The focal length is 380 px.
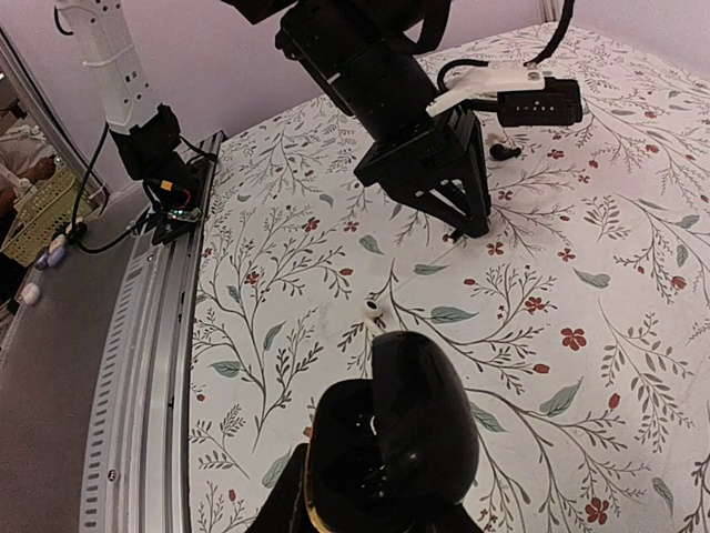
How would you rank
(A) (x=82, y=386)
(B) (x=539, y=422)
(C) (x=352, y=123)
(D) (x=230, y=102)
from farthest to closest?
(D) (x=230, y=102) > (C) (x=352, y=123) > (A) (x=82, y=386) > (B) (x=539, y=422)

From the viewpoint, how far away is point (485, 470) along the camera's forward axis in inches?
6.85

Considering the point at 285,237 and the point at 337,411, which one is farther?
the point at 285,237

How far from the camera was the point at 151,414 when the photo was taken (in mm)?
271

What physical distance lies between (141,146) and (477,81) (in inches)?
15.78

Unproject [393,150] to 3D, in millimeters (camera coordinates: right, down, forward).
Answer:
(22, -68, 220)

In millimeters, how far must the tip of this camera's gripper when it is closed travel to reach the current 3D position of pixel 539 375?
150

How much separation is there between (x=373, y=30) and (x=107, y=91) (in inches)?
13.30

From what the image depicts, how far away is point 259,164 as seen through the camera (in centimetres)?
50.5

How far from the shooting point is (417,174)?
23.2 cm

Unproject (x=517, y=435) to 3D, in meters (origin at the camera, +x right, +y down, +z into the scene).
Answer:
(0.088, 0.094, 0.180)

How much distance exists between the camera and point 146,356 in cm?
32.0

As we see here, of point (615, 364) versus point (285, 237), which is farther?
point (285, 237)

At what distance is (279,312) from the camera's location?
11.90 inches

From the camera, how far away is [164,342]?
1.066ft

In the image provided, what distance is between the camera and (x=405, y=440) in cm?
6.3

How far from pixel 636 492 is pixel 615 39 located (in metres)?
0.68

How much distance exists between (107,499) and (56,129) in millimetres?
672

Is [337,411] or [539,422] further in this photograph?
[539,422]

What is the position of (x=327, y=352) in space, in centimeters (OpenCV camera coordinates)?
(-2.0, 6.2, 26.1)

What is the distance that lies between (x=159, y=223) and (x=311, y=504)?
50.3cm

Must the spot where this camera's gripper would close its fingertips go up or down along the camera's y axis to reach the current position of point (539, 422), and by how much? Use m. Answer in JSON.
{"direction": "down", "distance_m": 0.035}

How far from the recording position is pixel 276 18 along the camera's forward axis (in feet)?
1.82

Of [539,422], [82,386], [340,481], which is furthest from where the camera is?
[82,386]

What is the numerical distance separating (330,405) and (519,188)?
0.921 ft

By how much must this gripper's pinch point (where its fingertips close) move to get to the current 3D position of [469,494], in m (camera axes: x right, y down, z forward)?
(0.059, 0.069, 0.075)

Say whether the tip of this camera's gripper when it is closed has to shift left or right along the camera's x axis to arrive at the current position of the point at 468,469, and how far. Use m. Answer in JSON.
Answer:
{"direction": "right", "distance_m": 0.020}
